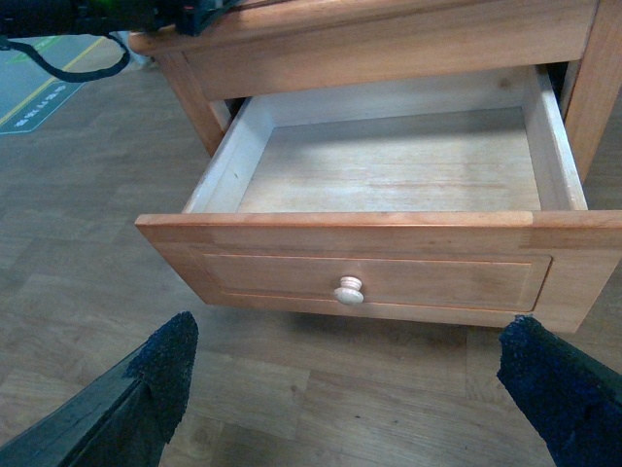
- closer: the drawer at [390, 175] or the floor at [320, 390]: drawer
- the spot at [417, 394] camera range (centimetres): 57.9
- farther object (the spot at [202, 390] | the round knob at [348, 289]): spot at [202, 390]
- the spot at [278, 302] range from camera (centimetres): 39.9
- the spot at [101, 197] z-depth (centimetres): 115.6
